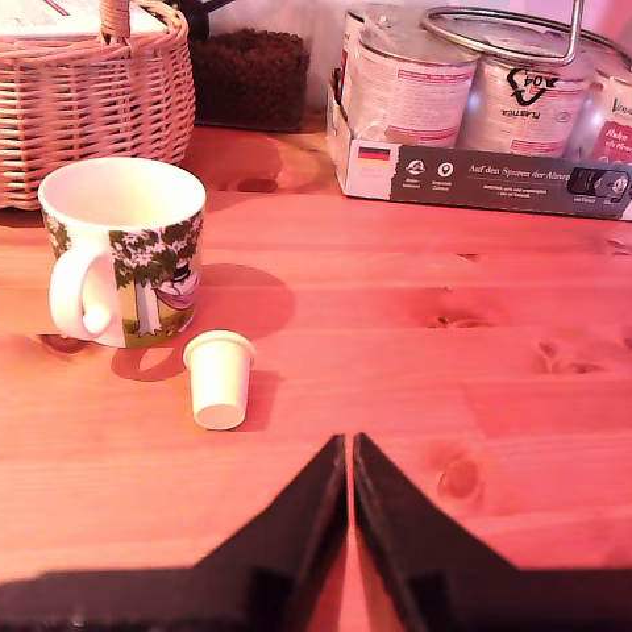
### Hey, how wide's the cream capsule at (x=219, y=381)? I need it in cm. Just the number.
2.7

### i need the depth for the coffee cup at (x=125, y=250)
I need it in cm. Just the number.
28.7

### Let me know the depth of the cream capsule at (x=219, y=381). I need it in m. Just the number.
0.285

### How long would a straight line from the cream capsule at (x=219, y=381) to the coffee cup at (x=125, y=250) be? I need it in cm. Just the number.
7.8

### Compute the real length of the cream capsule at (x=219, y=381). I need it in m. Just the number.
0.049

